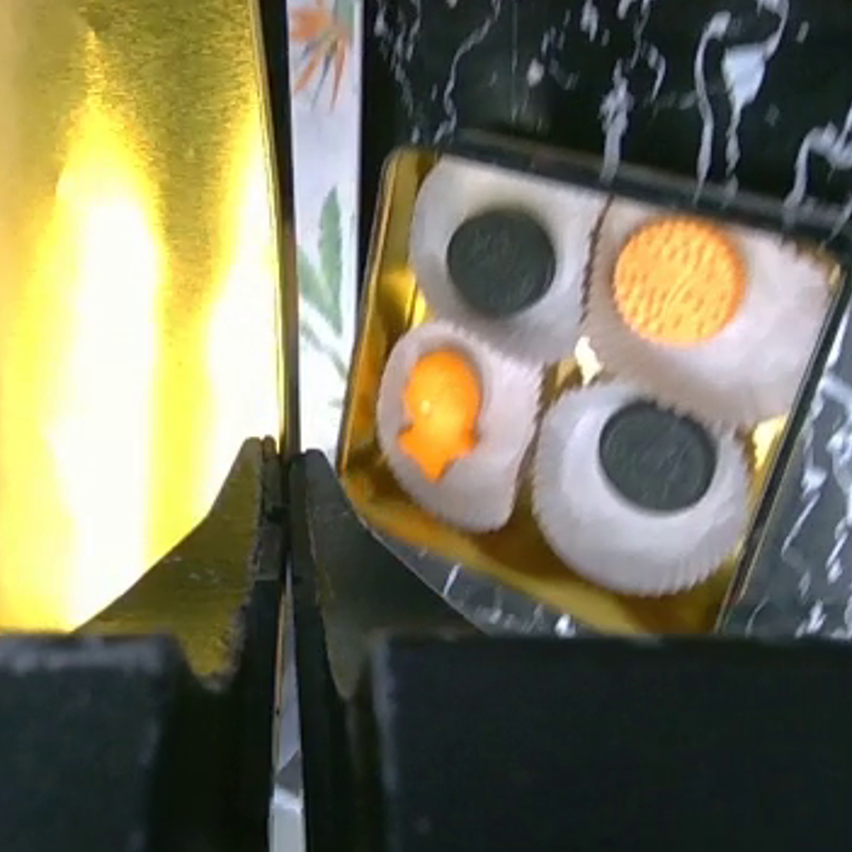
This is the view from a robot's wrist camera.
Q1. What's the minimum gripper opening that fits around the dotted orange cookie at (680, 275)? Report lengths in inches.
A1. approximately 1.8 inches

